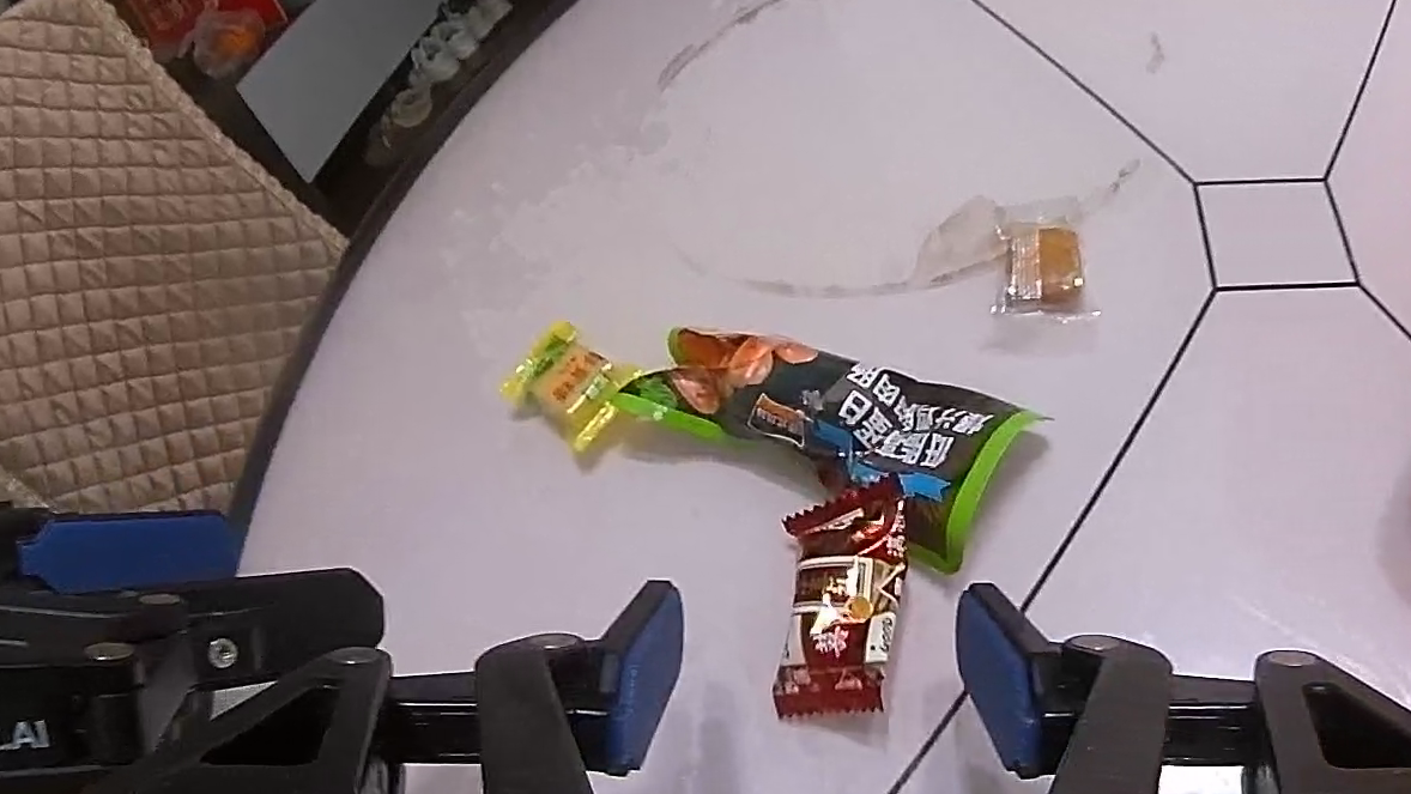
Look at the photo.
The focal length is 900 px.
Down or up in the picture: which way must the dark red snack packet located at 849,583 go to end up at the long green packet located at 863,420? Return JSON. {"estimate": "up"}
Is the dark red snack packet located at 849,583 too wide for the jaws at an opening of 10 millimeters? Return JSON. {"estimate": true}
